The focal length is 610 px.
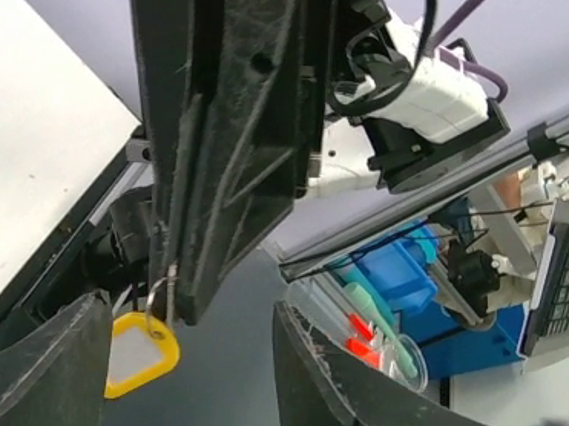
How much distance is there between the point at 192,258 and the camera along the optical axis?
0.177 m

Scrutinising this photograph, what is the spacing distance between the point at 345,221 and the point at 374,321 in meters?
0.273

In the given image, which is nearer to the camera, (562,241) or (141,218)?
(141,218)

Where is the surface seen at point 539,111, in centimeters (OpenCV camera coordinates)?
(29.2, -11.7, 74.2)

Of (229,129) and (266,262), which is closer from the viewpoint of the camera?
(229,129)

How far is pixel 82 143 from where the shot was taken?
0.720m

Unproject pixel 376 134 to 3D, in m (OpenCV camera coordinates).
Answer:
(0.080, -0.070, 0.554)

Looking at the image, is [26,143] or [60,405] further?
[26,143]

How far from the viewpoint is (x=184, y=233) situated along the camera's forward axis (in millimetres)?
182

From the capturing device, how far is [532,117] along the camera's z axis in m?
0.747

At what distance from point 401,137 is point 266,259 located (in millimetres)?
415

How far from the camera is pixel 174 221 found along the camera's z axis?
0.587 feet

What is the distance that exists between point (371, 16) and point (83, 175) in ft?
1.594

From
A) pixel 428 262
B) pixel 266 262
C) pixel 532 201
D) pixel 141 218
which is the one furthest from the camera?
pixel 428 262

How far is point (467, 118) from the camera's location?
19.18 inches

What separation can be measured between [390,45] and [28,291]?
0.424m

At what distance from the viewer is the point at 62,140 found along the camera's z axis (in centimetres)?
69.4

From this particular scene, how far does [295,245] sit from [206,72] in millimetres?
738

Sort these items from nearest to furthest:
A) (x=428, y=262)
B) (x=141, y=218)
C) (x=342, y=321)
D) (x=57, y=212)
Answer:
(x=141, y=218)
(x=57, y=212)
(x=342, y=321)
(x=428, y=262)

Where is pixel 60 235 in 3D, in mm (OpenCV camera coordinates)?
(-245, 24, 636)

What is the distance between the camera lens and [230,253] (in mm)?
200

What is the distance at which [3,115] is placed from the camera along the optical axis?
0.641m

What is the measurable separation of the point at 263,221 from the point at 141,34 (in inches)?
3.03
